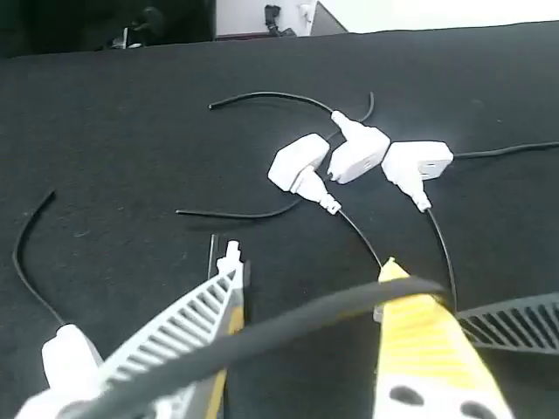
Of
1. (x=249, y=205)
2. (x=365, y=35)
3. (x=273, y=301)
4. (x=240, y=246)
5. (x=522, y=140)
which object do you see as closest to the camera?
(x=273, y=301)

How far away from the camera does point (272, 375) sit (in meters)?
0.220

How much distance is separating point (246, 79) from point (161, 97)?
87 millimetres

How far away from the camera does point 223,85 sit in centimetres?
38.8

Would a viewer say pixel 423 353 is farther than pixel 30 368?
No

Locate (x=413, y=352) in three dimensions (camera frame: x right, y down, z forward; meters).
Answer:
(0.030, 0.031, 0.085)

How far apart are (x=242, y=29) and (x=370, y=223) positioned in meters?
1.250

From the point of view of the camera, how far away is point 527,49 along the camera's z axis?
495 mm

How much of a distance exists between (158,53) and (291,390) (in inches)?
13.66

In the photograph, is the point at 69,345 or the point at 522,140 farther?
the point at 522,140

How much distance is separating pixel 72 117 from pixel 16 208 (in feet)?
0.328

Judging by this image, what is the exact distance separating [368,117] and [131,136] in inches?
8.44

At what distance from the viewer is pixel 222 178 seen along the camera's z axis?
310 millimetres

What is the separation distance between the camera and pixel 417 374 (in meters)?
0.078

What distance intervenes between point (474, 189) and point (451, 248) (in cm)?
7.0

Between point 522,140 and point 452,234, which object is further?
point 522,140

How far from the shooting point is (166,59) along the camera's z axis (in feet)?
1.332

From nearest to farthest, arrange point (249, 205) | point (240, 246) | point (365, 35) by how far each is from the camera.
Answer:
point (240, 246) → point (249, 205) → point (365, 35)

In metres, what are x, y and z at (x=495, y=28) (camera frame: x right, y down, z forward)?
(0.295, -0.234, 0.523)

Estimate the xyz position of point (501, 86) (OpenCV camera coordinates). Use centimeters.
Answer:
(25.1, -13.0, 43.3)

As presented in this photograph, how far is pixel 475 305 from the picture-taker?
260 millimetres

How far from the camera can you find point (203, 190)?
0.300m

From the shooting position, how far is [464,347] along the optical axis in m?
0.085
